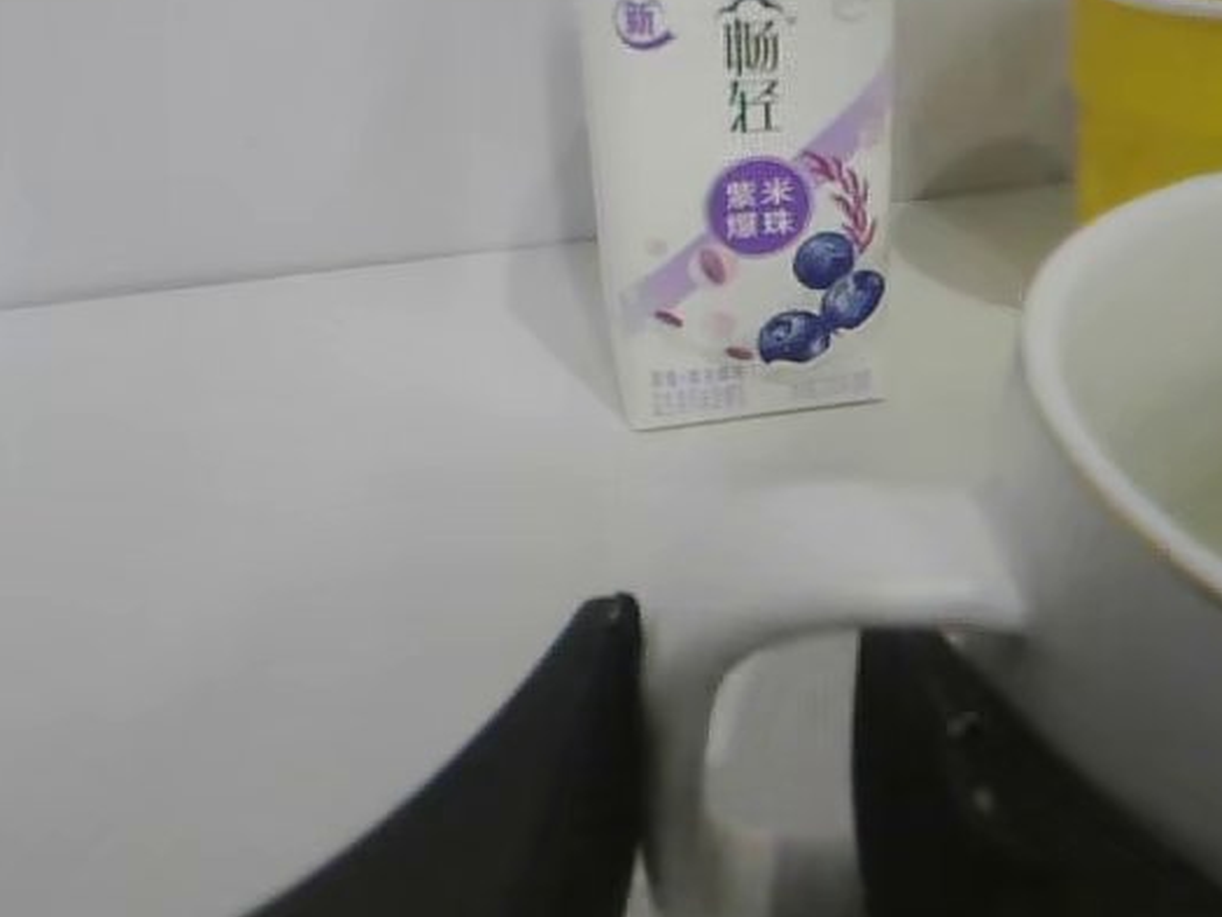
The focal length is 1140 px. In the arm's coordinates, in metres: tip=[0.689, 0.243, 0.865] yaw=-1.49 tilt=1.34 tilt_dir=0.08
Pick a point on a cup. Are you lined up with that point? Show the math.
Cup: at (1192, 85)
Going straight down, the gripper lands at: (746, 910)
Gap right in the picture: about 0.084 m
Gap up in the picture: about 0.124 m
Picture right, in the arm's axes = (cos(yaw), sin(yaw)) = (cos(-1.49), sin(-1.49)) = (0.081, -0.997)
Picture up, in the arm's axes = (-sin(yaw), cos(yaw)) = (0.997, 0.081)
Move = gap right * picture right + gap up * picture up = 0.084 * (0.081, -0.997) + 0.124 * (0.997, 0.081) = (0.130, -0.074) m
Target = tip + move = (0.689, 0.243) + (0.130, -0.074) = (0.819, 0.169) m
Length of the move = sqrt(0.130^2 + (-0.074)^2) = 0.150 m
Lined up (within 0.02 m)? 0.150 >= 0.02, so no
